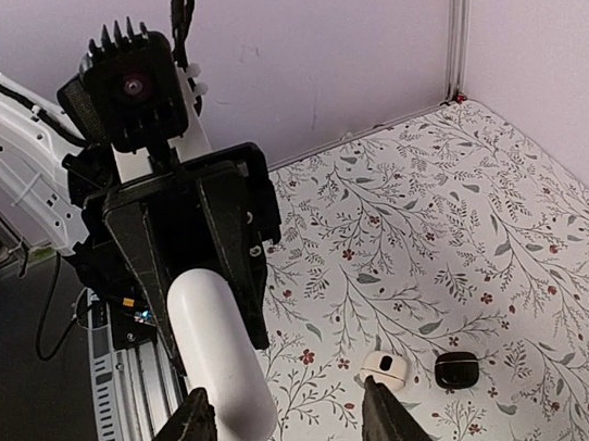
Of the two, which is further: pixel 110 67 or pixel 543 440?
pixel 543 440

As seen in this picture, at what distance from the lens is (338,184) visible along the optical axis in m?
0.63

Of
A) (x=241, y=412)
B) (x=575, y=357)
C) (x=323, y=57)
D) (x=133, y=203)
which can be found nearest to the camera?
(x=241, y=412)

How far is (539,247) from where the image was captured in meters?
0.48

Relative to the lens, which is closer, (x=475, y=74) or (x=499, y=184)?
(x=499, y=184)

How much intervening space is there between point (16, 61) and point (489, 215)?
2.574ft

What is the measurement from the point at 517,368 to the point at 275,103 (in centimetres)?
58.7

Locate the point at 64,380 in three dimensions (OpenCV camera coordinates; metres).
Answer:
(-0.341, 0.243, 0.445)

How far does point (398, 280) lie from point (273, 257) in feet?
0.61

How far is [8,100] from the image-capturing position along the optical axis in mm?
259

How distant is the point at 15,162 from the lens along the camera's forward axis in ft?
1.03

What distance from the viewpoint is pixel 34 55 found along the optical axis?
0.43m

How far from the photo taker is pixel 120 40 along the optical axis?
112mm

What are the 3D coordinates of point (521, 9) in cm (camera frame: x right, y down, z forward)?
(41.4, -37.8, 50.8)

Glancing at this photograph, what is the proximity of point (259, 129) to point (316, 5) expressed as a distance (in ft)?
0.84

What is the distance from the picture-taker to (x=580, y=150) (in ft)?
1.71

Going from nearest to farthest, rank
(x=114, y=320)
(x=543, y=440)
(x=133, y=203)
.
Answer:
(x=133, y=203) < (x=543, y=440) < (x=114, y=320)

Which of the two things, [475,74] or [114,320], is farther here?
[475,74]

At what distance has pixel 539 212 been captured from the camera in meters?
0.52

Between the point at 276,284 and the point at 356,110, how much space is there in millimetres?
425

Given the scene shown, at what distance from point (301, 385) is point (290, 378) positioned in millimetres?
16

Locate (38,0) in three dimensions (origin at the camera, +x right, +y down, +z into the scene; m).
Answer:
(-0.372, -0.321, 0.383)

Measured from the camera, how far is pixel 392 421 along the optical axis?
73mm
